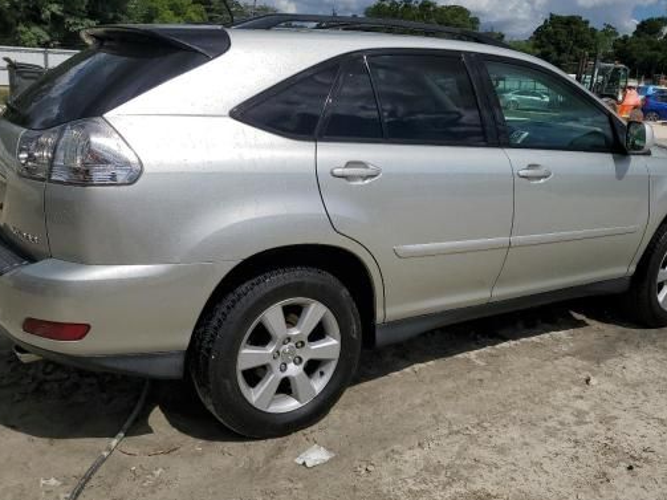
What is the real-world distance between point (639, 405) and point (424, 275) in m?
1.34

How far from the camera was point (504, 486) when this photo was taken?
116 inches

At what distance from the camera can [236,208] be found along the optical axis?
110 inches

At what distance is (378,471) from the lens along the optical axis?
303 cm

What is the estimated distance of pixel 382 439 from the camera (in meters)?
3.28

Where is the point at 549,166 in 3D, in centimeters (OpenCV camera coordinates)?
(113, -44, 379)

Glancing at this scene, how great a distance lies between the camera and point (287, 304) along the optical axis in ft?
10.0

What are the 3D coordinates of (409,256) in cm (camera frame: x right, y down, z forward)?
(34, 3, 334)

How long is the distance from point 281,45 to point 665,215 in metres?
2.73

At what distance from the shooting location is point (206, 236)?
2.76 meters

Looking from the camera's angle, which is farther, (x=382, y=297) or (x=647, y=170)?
(x=647, y=170)

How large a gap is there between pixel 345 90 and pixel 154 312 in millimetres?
1253

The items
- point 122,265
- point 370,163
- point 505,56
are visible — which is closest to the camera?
point 122,265

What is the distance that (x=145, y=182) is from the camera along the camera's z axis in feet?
8.67

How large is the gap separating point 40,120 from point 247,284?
1.04 meters

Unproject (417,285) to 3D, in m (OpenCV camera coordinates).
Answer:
(0.39, 0.17, 3.44)

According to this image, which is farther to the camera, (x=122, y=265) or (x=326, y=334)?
(x=326, y=334)

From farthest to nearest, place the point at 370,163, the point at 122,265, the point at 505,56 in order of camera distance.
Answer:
1. the point at 505,56
2. the point at 370,163
3. the point at 122,265

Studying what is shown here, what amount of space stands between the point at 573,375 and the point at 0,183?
9.94ft

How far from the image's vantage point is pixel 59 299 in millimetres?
2648

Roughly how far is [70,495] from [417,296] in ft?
5.50

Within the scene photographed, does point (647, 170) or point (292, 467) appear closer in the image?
point (292, 467)

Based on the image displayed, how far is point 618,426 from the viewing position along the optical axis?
137 inches
